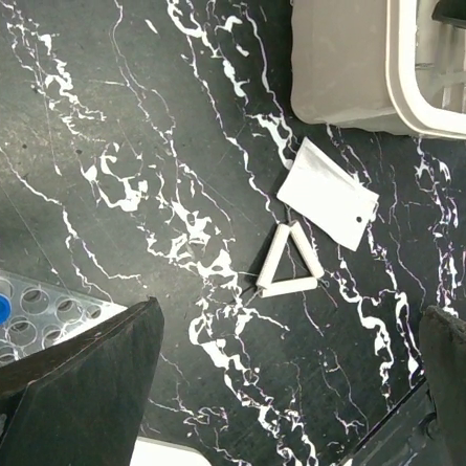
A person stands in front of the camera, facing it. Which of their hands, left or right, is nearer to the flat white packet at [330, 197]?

Left

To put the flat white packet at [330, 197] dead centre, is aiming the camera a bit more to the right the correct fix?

Yes

